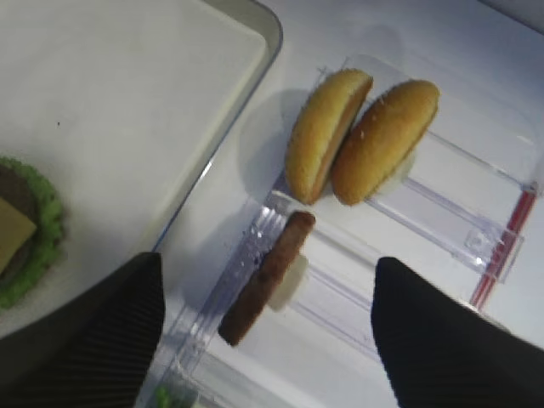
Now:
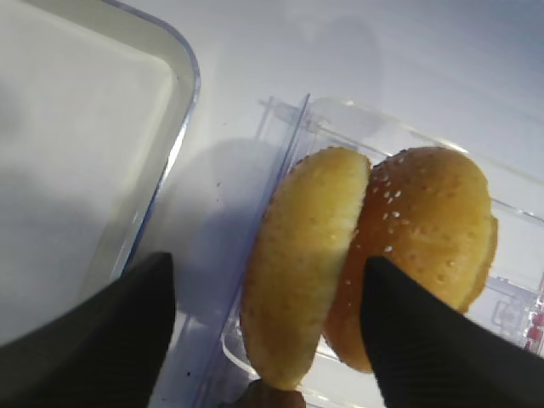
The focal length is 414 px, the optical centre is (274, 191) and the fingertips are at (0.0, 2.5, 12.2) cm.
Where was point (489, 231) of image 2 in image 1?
[431, 111]
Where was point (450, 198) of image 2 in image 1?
[412, 92]
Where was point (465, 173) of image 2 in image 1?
[425, 84]
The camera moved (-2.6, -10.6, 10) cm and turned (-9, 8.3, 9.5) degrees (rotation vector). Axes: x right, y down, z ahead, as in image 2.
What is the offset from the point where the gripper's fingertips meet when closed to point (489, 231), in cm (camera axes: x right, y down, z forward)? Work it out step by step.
Match in image 1: (431, 111)
Lens distortion: small
Corrected for the turn = (431, 111) rotated by (9, -8.3, -9.5) degrees = (351, 25)
Disparity in y = 25 - 231 = -206 px
Pixels from centre = 25 - 191 = -166 px
Depth = (focal length · move down - pixels from centre · move ahead) / disparity = (414 · (-10.6) - (-166) · 10) / (-206) = (-4388.4 - (-1660)) / (-206) = -2728.4 / (-206) = 13.2 cm
Right of the camera = (x - centre x) · depth / focal length = (489 - 274) · 13.2 / 414 = 6.9 cm
Down from the camera = (y - centre y) · depth / focal length = (231 - 191) · 13.2 / 414 = 1.3 cm
From the fingertips = (right, down, depth) - fingertips = (6.9, 1.3, 13.2) - (0.0, 2.5, 12.2) = (6.9, -1.2, 1.0) cm
Between the fingers? no
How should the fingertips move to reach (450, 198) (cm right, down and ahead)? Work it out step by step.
Match in image 1: (412, 92)
Lens distortion: small
Corrected for the turn = (412, 92) rotated by (9, -8.3, -9.5) degrees = (330, 8)
Disparity in y = 8 - 198 = -190 px
Pixels from centre = 8 - 191 = -183 px
Depth = (focal length · move down - pixels from centre · move ahead) / disparity = (414 · (-10.6) - (-183) · 10) / (-190) = (-4388.4 - (-1830)) / (-190) = -2558.4 / (-190) = 13.5 cm
Right of the camera = (x - centre x) · depth / focal length = (450 - 274) · 13.5 / 414 = 5.7 cm
Down from the camera = (y - centre y) · depth / focal length = (198 - 191) · 13.5 / 414 = 0.2 cm
From the fingertips = (right, down, depth) - fingertips = (5.7, 0.2, 13.5) - (0.0, 2.5, 12.2) = (5.7, -2.3, 1.3) cm
Between the fingers? no
